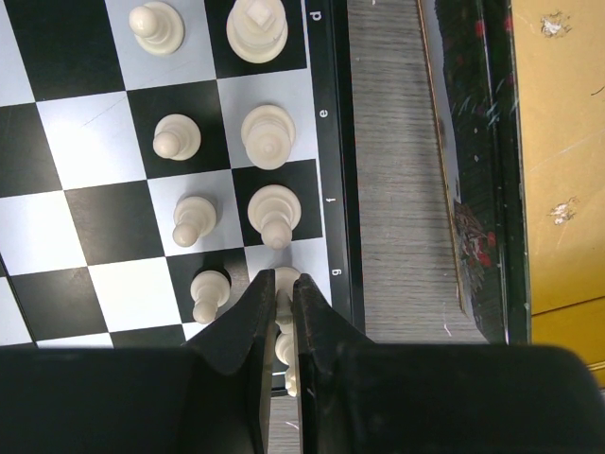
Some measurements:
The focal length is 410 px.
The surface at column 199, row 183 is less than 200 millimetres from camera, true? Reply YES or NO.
YES
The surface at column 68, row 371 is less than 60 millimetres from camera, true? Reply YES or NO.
YES
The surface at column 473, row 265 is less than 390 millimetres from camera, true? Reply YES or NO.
YES
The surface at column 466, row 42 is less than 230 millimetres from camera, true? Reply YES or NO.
YES
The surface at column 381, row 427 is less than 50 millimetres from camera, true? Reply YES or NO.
YES
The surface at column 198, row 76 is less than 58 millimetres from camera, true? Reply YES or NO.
NO
